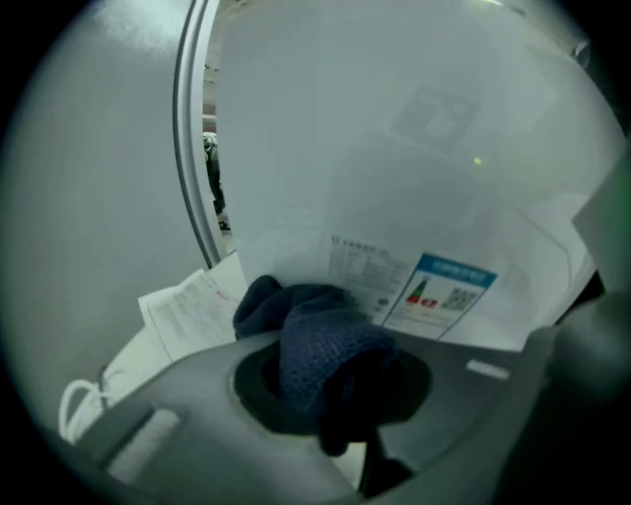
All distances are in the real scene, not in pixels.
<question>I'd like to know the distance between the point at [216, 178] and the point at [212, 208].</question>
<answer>Estimated: 155.7 cm.</answer>
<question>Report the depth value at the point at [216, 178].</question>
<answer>Around 131.4 cm.</answer>
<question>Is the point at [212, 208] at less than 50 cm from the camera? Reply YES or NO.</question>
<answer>YES</answer>
